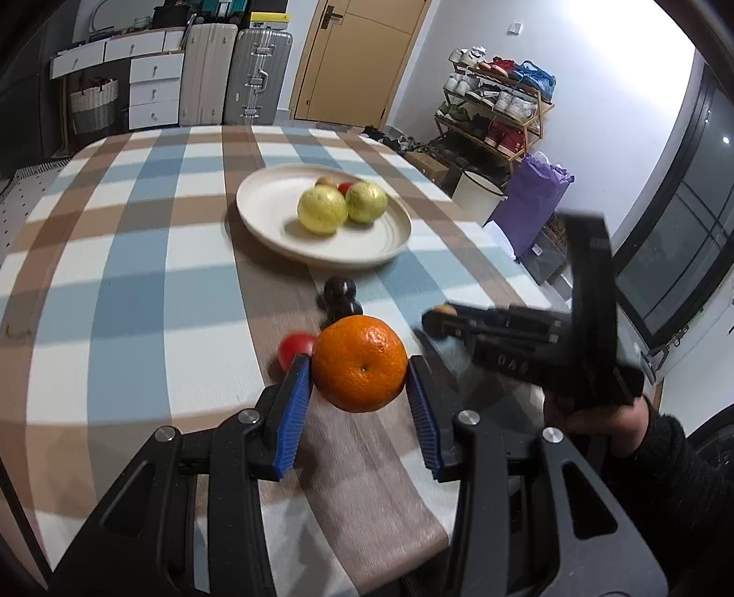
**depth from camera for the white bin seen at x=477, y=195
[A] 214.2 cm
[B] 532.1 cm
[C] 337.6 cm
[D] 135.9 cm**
D

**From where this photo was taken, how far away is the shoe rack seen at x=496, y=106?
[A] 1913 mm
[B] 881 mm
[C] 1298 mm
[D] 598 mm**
C

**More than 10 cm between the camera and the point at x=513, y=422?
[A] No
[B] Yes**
B

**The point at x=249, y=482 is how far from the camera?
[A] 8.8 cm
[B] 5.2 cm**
B

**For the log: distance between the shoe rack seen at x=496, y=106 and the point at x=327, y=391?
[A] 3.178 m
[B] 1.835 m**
B

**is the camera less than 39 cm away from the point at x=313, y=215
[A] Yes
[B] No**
A

